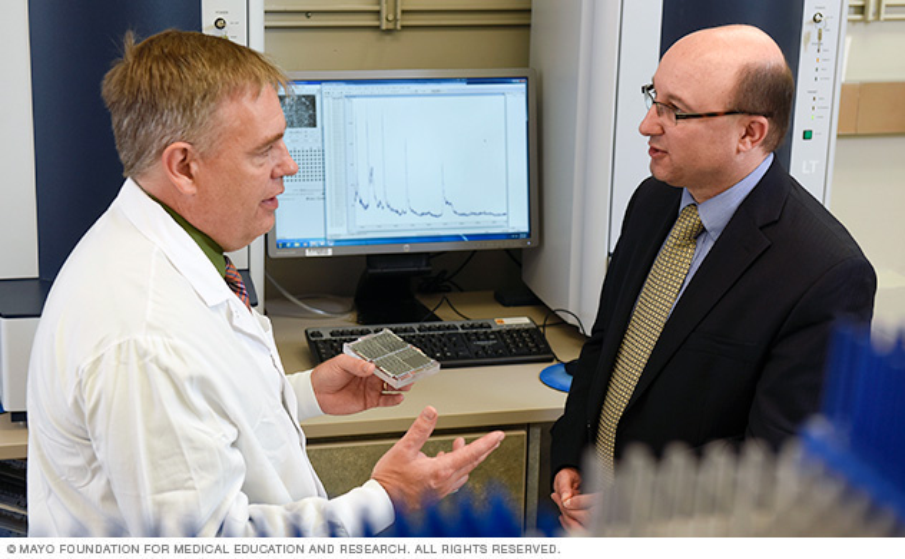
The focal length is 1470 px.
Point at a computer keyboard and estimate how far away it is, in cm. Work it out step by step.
Position in the image: (448, 340)
Opposite edges: (305, 337), (549, 346)
Apparent size = sqrt((549 - 305)**2 + (346 - 337)**2) = 244 px
True size ~ 42.4 cm
Depth = focal length * true size / apparent size = 1470 * 42.4 / 244 = 255.4 cm
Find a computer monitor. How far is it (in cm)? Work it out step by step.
Position in the image: (405, 172)
Opposite edges: (277, 212), (534, 135)
Apparent size = sqrt((534 - 277)**2 + (212 - 135)**2) = 268 px
True size ~ 49.2 cm
Depth = focal length * true size / apparent size = 1470 * 49.2 / 268 = 269.9 cm
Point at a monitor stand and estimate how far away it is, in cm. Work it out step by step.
Position in the image: (391, 290)
Opposite edges: (373, 323), (413, 254)
Apparent size = sqrt((413 - 373)**2 + (323 - 254)**2) = 80 px
True size ~ 15.0 cm
Depth = focal length * true size / apparent size = 1470 * 15.0 / 80 = 275.6 cm
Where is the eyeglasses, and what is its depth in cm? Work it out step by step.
Position in the image: (678, 113)
Opposite edges: (645, 102), (766, 115)
Apparent size = sqrt((766 - 645)**2 + (115 - 102)**2) = 122 px
True size ~ 18.2 cm
Depth = focal length * true size / apparent size = 1470 * 18.2 / 122 = 219.3 cm
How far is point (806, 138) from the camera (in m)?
2.57
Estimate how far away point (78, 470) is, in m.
1.77
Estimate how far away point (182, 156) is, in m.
1.80
